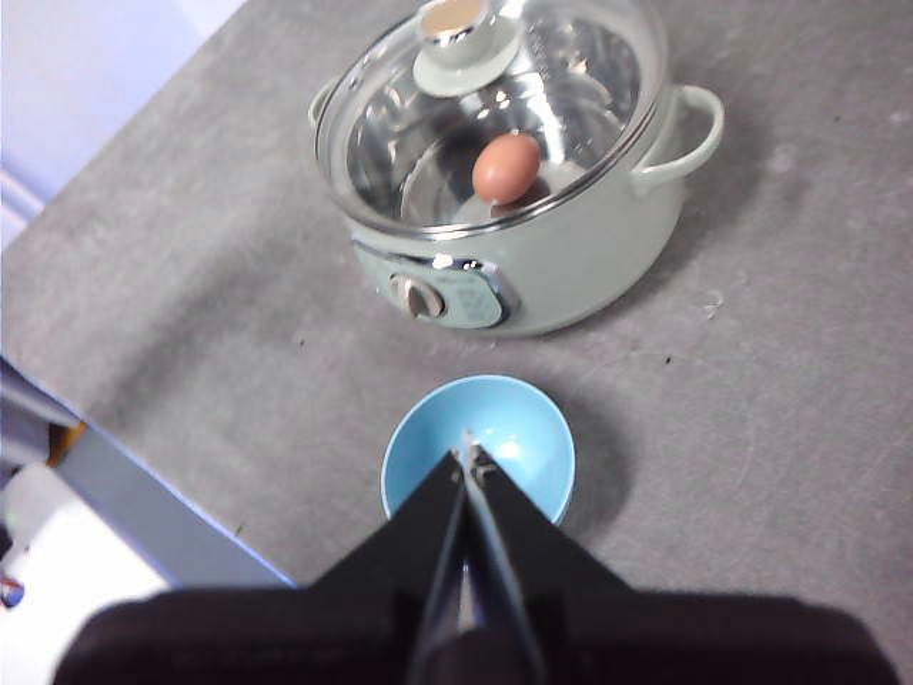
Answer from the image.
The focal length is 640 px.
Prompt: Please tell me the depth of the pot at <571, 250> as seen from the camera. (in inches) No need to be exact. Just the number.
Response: 15

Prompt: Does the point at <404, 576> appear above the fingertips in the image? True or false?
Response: False.

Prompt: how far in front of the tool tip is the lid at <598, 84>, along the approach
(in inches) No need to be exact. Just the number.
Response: 16

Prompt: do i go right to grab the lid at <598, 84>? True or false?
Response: True.

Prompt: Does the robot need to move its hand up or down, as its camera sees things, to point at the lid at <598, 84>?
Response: up

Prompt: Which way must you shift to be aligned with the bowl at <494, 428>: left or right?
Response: right

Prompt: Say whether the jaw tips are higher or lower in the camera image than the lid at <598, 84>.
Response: Lower.

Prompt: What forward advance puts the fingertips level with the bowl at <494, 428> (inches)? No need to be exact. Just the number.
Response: 10

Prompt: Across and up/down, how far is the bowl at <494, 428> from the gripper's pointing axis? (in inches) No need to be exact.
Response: 1 to the right, then 5 down

